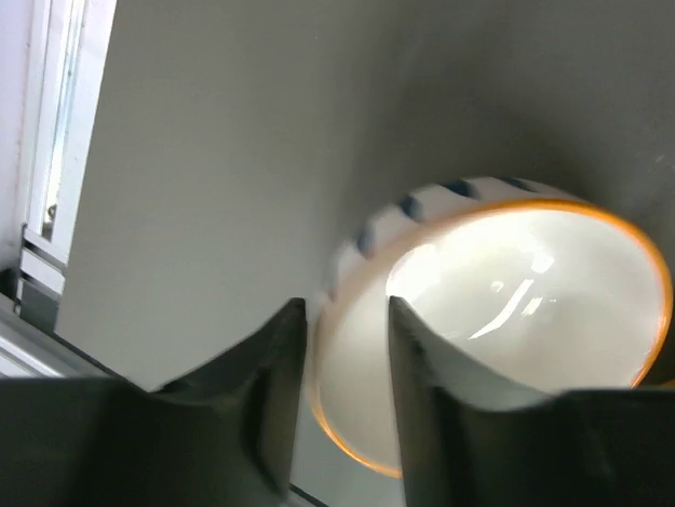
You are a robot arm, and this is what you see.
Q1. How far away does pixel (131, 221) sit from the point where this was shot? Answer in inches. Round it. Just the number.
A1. 9

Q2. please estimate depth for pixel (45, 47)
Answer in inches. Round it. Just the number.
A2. 8

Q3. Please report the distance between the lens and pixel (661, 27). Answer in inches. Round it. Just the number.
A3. 5

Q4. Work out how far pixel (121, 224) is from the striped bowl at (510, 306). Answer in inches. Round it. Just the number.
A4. 8

